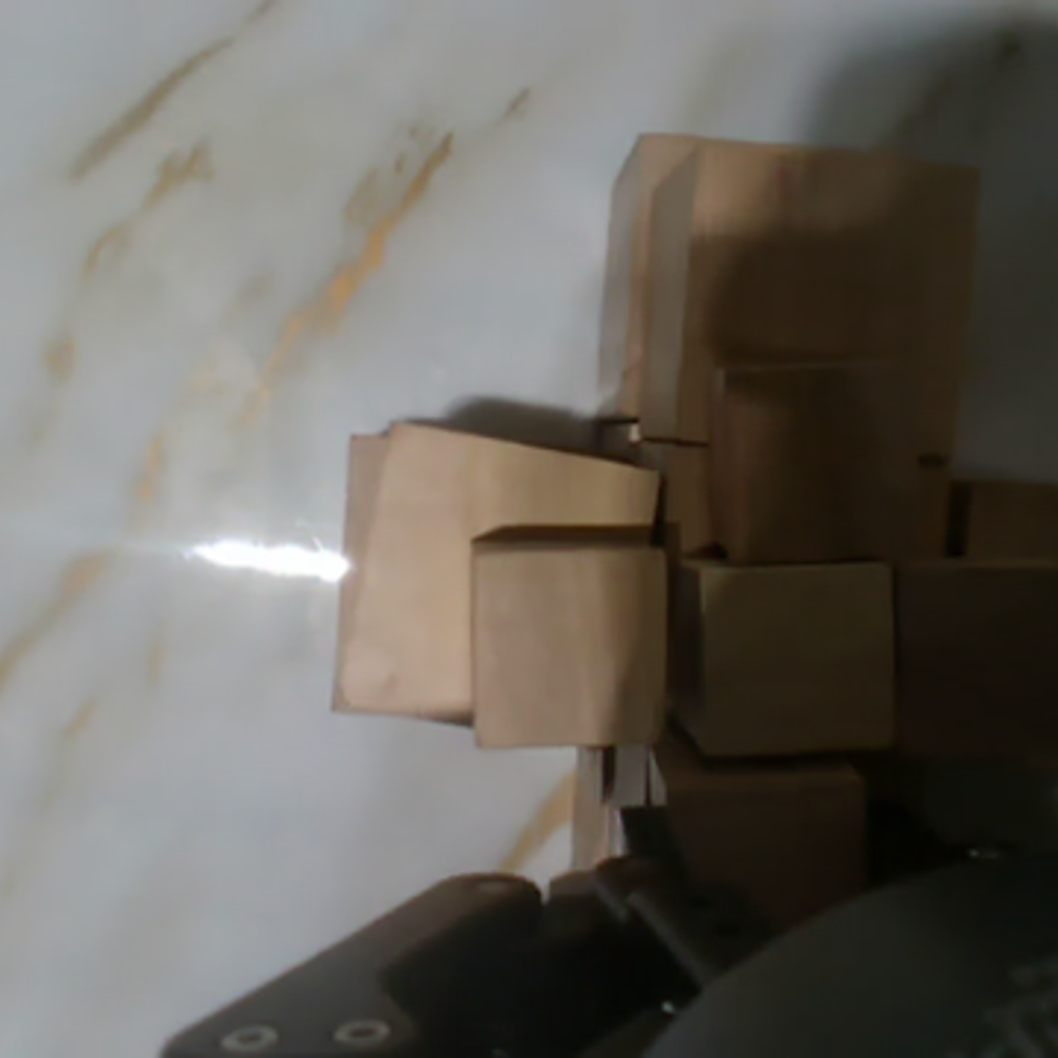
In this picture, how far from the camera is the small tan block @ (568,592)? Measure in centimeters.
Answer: 20.7 centimetres.
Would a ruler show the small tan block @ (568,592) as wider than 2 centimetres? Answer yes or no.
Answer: Yes.
